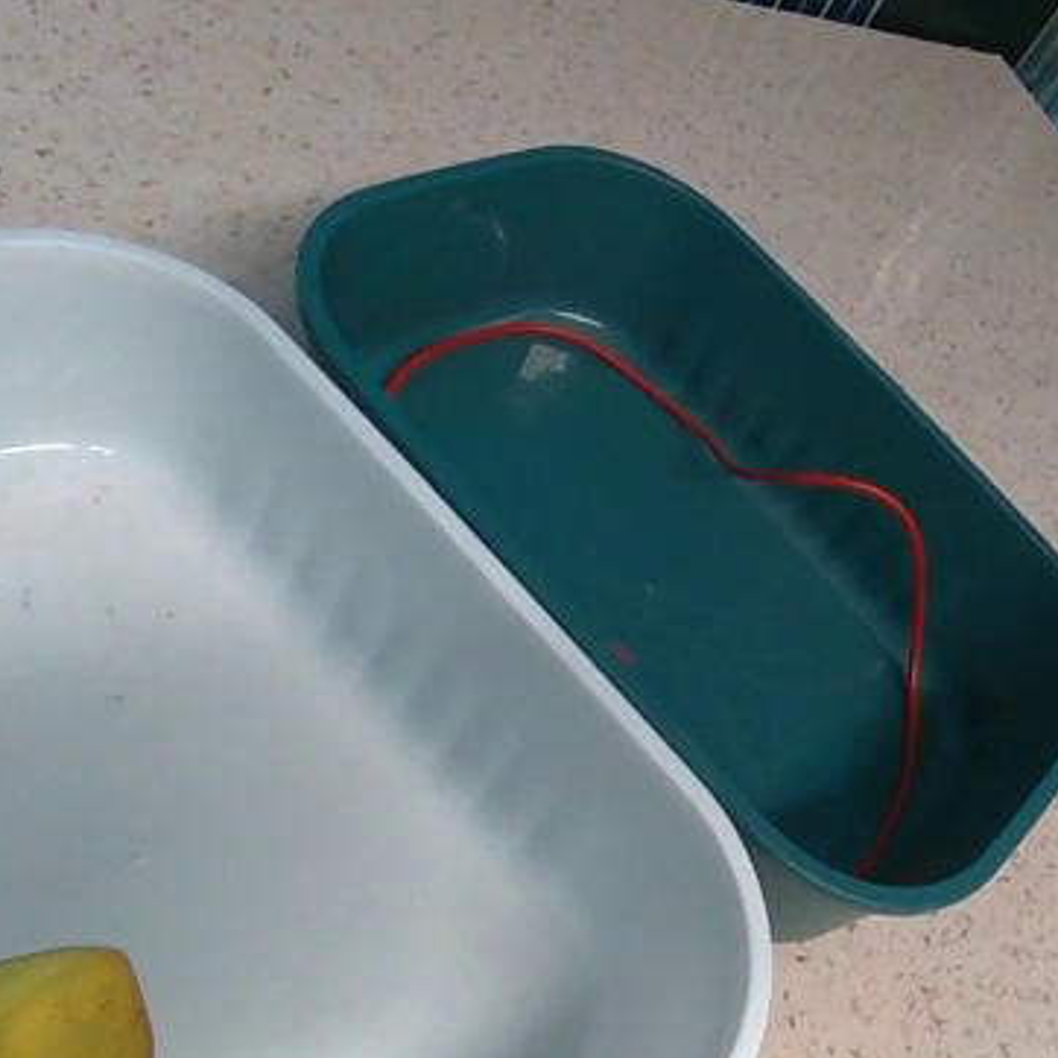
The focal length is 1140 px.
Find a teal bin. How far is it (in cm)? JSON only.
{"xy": [743, 609], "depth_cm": 37.4}
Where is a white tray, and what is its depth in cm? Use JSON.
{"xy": [135, 659], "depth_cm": 27.5}
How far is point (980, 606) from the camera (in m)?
0.373
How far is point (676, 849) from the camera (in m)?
0.253
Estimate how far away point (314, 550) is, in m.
0.289
